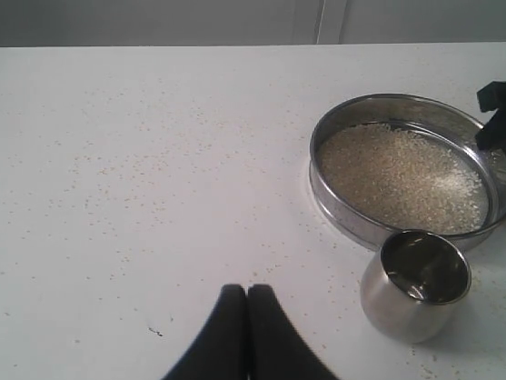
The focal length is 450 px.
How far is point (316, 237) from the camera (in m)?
0.44
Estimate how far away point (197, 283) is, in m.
0.41
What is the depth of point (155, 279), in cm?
40.7
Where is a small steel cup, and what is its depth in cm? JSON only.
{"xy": [417, 277], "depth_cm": 38.8}
